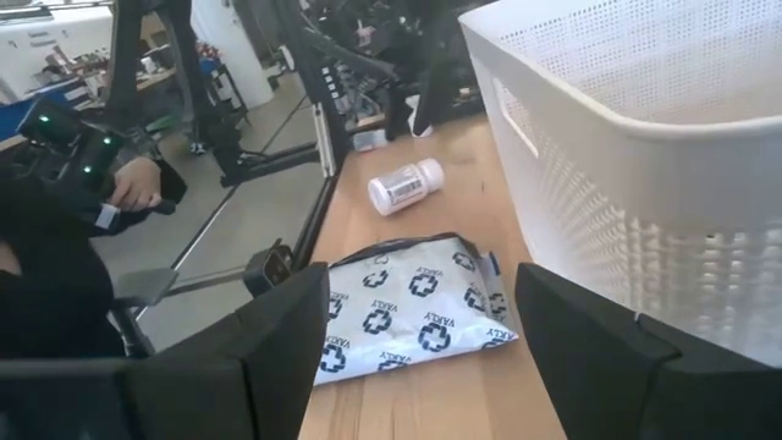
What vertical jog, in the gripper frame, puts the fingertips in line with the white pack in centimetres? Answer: down 11.8
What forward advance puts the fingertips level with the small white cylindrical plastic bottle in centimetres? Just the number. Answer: 40.6
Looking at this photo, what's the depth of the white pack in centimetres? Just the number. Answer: 31.3
